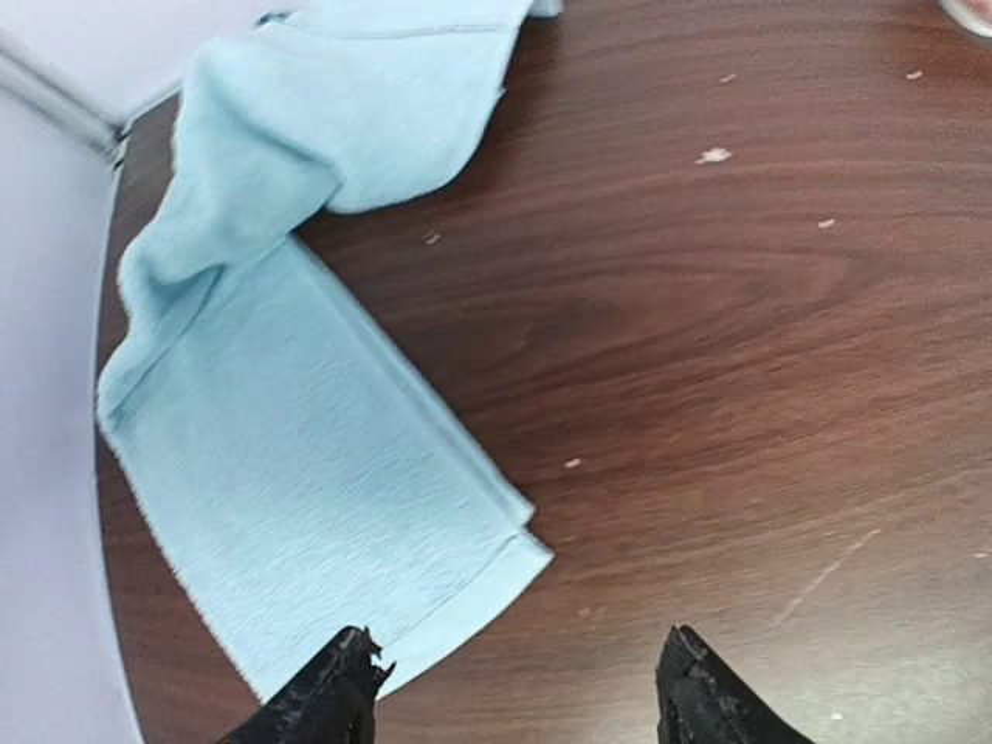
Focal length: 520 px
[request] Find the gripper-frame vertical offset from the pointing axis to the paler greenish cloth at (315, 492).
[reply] down: 37 mm
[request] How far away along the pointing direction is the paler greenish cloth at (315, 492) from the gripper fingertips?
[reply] 104 mm
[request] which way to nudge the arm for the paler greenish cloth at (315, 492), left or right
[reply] left
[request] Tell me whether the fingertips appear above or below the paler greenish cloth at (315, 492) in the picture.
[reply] below
